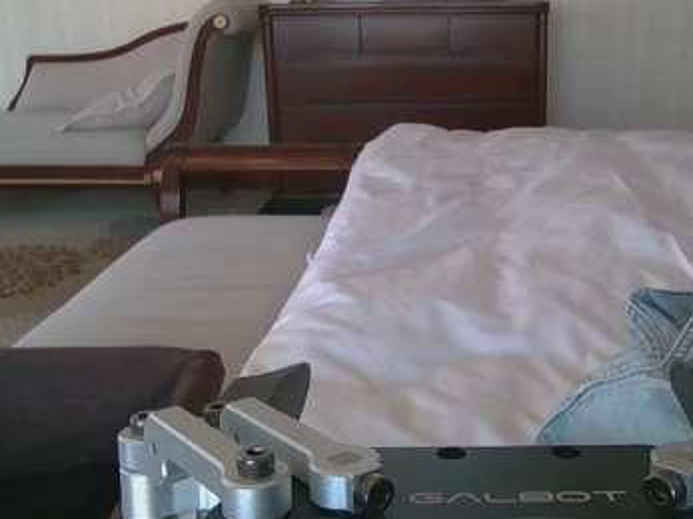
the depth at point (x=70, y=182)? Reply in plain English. The camera is separated from point (x=70, y=182) by 3.18 meters.
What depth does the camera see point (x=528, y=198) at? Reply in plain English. Seen from the camera, point (x=528, y=198) lies at a depth of 1.18 meters.
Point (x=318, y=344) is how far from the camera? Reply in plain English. Point (x=318, y=344) is at a depth of 0.72 meters.
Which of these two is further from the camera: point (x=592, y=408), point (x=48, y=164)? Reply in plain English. Checking point (x=592, y=408) against point (x=48, y=164), the farther from the camera turns out to be point (x=48, y=164).
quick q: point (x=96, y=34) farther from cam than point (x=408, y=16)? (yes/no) yes
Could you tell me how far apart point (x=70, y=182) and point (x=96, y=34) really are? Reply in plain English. distance from point (x=70, y=182) to point (x=96, y=34) is roughly 0.92 meters
